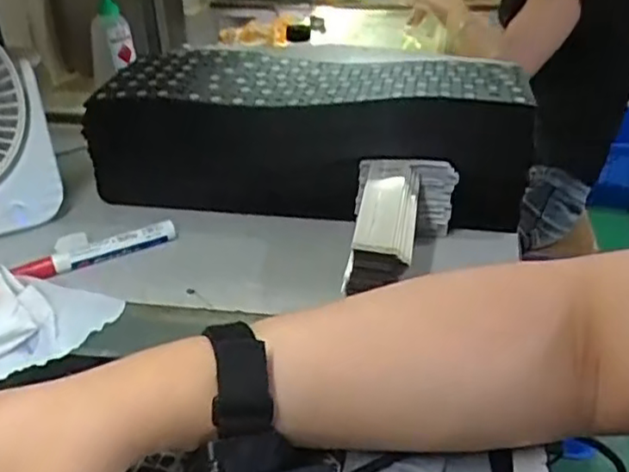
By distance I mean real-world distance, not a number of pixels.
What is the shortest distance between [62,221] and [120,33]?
1.357ft

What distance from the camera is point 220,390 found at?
0.29 meters

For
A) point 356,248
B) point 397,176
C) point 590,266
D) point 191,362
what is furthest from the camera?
point 397,176

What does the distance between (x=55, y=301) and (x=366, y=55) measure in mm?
598

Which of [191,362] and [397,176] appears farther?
[397,176]

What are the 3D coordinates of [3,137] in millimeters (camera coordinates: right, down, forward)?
(-258, -82, 541)

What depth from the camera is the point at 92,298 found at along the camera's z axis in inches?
18.61

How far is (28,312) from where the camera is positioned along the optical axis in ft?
1.48

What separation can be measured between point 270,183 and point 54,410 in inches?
14.62

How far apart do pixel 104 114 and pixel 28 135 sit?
0.216 ft

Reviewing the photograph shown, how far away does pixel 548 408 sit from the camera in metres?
0.32

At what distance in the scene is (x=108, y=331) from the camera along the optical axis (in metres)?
0.45

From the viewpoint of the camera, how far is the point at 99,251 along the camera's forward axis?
1.742 ft

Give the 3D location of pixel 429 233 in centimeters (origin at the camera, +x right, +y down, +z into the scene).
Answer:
(9.5, -0.2, 53.8)

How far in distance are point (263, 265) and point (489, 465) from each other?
25.7 cm

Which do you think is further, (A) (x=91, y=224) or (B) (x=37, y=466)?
(A) (x=91, y=224)

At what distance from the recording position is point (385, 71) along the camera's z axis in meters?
0.59

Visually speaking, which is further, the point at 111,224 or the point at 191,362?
the point at 111,224

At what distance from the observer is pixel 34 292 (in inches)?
18.48

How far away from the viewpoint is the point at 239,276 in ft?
1.69

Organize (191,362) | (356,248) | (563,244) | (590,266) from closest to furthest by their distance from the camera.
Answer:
(191,362) < (590,266) < (356,248) < (563,244)

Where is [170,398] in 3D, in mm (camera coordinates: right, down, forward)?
(-63, 71, 283)

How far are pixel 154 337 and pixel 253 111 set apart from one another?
210mm
